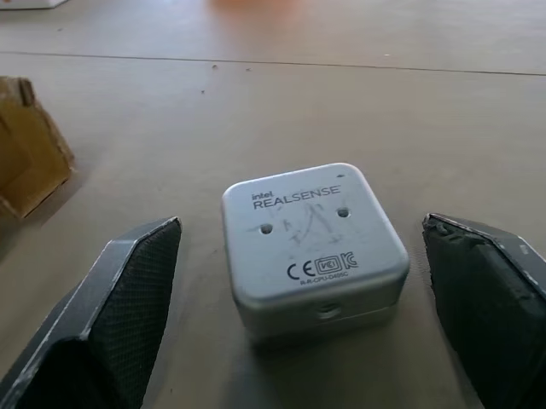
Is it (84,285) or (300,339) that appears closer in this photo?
(84,285)

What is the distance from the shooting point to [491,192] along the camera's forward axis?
0.371 feet

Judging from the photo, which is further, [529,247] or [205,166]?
[205,166]

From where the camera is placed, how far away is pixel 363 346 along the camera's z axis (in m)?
0.084

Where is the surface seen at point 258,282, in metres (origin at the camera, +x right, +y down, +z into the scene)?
(-0.002, 0.017, 0.074)

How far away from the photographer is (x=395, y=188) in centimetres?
11.9

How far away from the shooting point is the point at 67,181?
140 millimetres

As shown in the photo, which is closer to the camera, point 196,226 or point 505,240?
point 505,240

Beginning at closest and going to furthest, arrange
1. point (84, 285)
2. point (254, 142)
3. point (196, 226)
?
1. point (84, 285)
2. point (196, 226)
3. point (254, 142)

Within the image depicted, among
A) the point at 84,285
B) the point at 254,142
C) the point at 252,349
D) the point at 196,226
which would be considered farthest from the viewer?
the point at 254,142

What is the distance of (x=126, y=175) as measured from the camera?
0.138 metres

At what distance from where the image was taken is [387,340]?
0.085 m

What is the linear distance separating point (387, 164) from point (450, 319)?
2.54 inches

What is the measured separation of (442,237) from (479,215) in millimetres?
30

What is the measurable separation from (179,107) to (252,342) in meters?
0.128

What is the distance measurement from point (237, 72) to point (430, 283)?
0.513 ft

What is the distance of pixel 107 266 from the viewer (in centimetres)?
6.9

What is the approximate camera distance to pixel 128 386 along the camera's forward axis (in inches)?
2.56

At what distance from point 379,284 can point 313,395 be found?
0.031m

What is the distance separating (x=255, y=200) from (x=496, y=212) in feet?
0.256

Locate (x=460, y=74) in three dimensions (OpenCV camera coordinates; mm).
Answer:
(99, -67, 171)

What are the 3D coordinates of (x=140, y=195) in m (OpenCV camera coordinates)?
(-0.049, -0.003, 0.128)

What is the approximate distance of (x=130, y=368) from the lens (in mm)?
66
